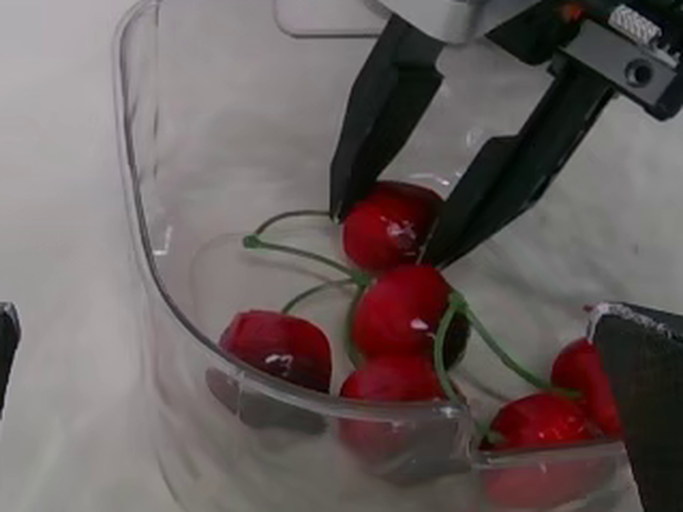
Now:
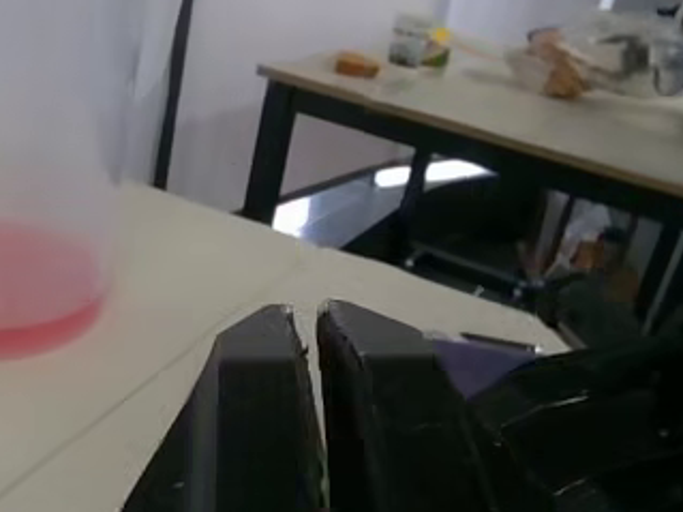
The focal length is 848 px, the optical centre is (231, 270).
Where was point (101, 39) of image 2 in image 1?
out of view
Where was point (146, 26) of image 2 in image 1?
out of view
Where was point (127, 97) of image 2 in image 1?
out of view
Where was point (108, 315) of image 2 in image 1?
out of view
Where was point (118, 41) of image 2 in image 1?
out of view
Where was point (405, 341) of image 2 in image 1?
on the gripper
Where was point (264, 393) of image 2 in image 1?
on the gripper
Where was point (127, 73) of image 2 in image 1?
out of view
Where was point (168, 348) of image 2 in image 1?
out of view
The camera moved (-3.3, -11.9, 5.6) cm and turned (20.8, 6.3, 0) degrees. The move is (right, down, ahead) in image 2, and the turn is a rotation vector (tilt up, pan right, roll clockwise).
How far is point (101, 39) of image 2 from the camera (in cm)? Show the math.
Same point in image 1: out of view, so can't triangulate
Depth ≈ 48.2 cm
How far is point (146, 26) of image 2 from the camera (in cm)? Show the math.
Same point in image 1: out of view, so can't triangulate
Depth ≈ 51.3 cm
